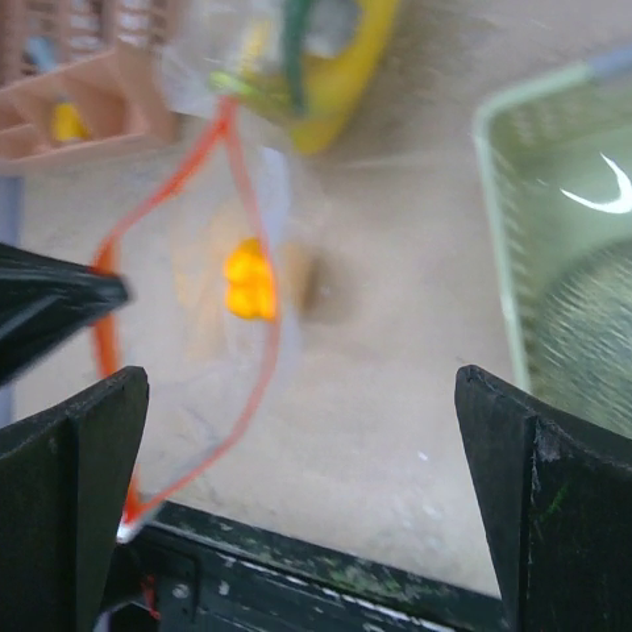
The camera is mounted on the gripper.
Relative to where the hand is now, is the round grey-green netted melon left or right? Right.
